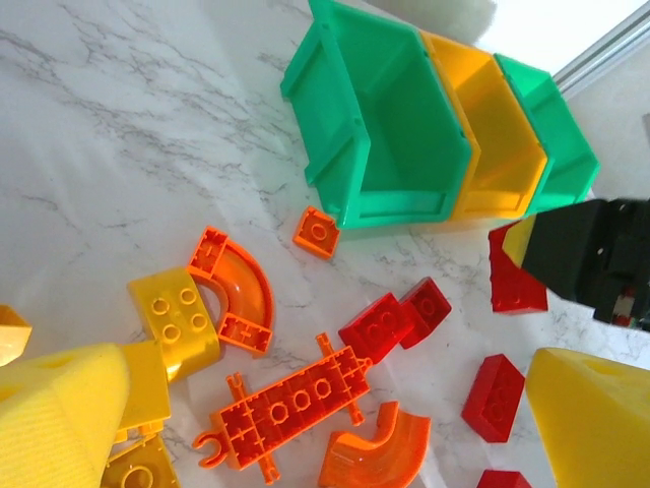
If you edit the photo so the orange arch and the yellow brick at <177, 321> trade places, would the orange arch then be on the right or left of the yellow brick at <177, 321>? left
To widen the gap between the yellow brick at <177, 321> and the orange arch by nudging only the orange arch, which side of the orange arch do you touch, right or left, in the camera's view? left
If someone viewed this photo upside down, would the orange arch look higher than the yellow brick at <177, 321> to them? yes
